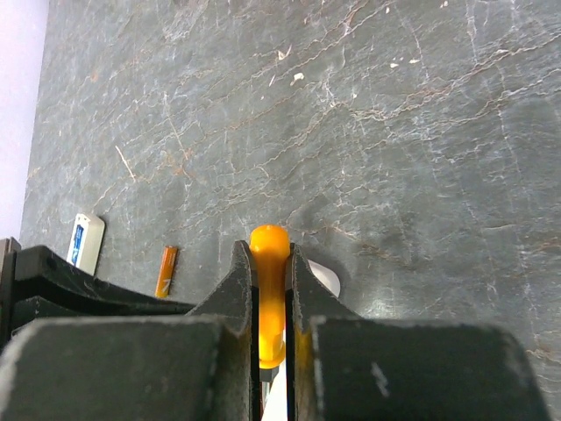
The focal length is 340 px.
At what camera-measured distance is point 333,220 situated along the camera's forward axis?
0.194 metres

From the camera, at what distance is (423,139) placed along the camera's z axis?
0.545ft

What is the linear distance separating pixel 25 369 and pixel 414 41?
198 mm

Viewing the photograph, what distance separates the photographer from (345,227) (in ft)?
0.618

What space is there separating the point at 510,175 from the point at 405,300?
7.1cm

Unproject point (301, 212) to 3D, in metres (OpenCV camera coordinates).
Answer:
(0.013, 0.001, 0.209)

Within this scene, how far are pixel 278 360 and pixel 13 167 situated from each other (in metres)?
0.716

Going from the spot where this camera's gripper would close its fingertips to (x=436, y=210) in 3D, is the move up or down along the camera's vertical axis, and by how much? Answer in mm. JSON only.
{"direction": "up", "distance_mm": 19}

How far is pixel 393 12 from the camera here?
0.183 metres

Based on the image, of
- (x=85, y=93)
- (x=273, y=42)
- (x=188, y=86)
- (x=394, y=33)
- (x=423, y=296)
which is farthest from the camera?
(x=85, y=93)

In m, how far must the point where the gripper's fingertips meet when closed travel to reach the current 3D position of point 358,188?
0.066

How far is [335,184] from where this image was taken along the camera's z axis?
0.641 feet

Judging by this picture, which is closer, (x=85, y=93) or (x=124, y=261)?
(x=124, y=261)

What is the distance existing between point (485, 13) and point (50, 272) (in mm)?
242

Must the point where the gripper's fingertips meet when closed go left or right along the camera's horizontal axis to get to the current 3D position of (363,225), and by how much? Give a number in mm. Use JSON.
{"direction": "right", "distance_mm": 47}

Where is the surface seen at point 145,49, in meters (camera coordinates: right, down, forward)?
(-0.143, -0.172, 0.362)

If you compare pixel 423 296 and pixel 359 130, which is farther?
pixel 359 130

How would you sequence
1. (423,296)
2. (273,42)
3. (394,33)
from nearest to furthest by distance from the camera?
(423,296)
(394,33)
(273,42)

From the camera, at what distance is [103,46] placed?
43.7 centimetres

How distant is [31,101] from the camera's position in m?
0.651

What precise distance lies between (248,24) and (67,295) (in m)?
0.221

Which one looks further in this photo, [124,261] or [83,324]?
[124,261]

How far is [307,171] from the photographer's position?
0.209 metres

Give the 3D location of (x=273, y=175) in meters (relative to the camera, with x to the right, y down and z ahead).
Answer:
(-0.003, -0.023, 0.226)

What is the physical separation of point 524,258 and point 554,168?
1.45 inches

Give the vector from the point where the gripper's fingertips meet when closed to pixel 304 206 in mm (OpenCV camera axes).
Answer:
(18, -21, 58)

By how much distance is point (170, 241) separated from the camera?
295 millimetres
